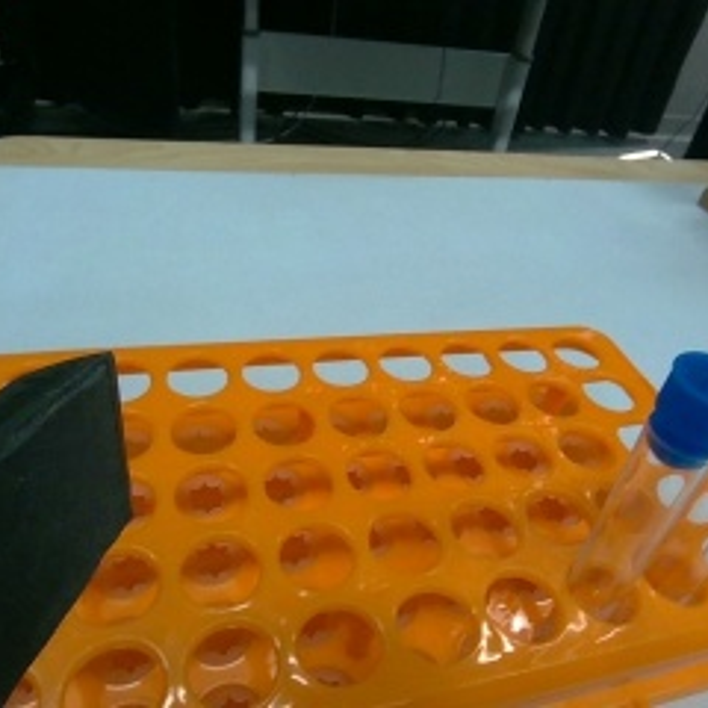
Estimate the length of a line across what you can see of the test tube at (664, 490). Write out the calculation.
Real size ≈ 1.4 cm
Edges: (625, 467), (688, 505)
Size in the image = √((688 − 625)² + (505 − 467)²) = 74 px
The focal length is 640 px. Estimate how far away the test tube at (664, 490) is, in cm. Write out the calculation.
Depth = focal length × real size ÷ size in the image = 640 × 1.4 ÷ 74 = 12.1 cm
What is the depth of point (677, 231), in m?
0.461
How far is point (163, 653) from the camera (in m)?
0.129
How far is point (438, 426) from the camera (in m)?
0.200
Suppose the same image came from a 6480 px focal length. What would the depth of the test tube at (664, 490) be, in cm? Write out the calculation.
Depth = focal length × real size ÷ size in the image = 6480 × 1.4 ÷ 74 = 122.6 cm
